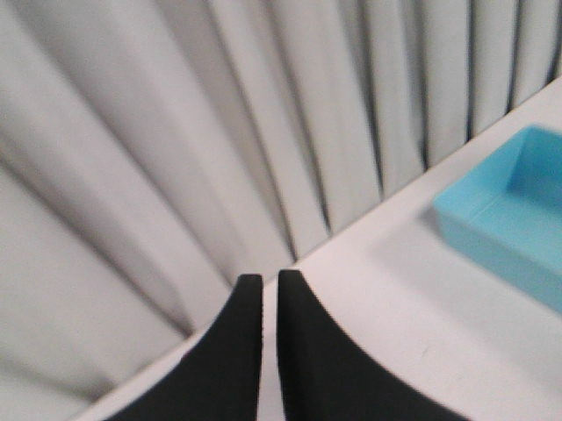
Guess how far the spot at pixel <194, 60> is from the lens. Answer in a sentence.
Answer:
In camera coordinates, the spot at pixel <194, 60> has a depth of 51.2 centimetres.
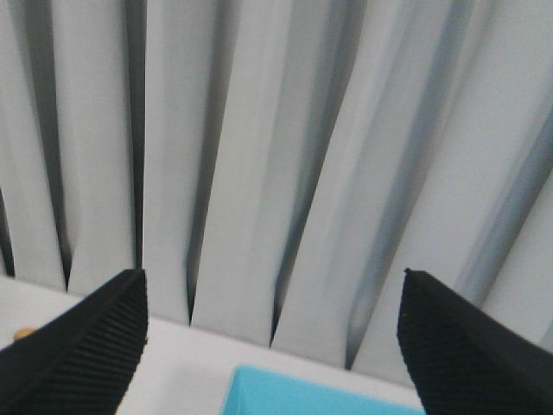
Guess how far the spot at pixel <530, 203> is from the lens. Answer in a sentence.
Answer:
In camera coordinates, the spot at pixel <530, 203> has a depth of 48.8 centimetres.
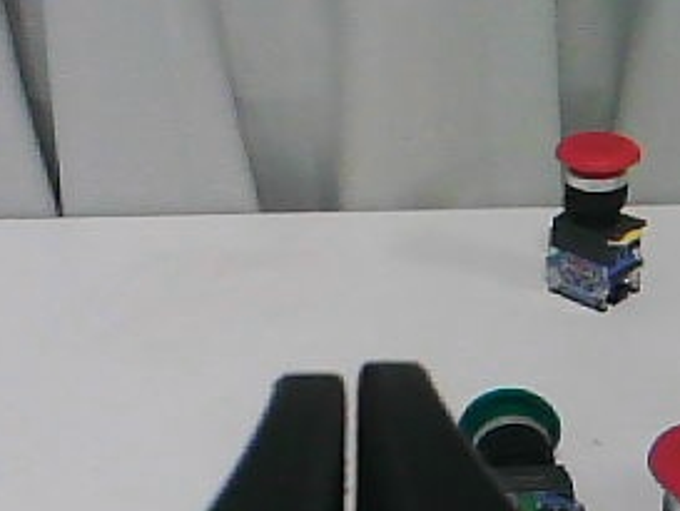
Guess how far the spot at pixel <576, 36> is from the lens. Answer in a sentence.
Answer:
In camera coordinates, the spot at pixel <576, 36> has a depth of 64.3 centimetres.
